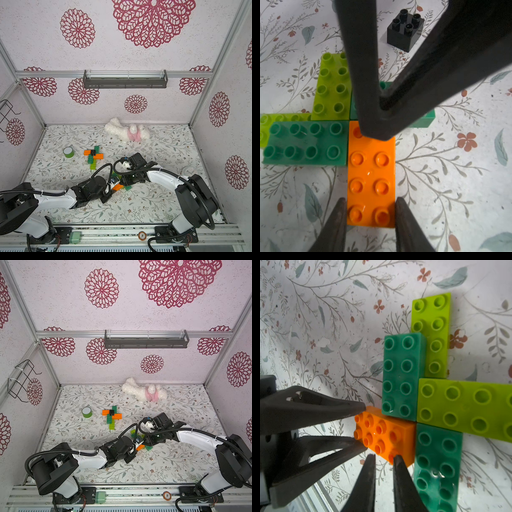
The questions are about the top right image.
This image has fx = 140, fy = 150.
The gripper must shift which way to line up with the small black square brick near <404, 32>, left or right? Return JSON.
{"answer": "right"}

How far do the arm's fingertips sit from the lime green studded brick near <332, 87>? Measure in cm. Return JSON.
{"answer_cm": 8.5}

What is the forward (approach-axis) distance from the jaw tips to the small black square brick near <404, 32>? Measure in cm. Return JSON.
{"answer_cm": 11.0}

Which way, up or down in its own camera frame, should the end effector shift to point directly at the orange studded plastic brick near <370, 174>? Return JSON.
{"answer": "up"}

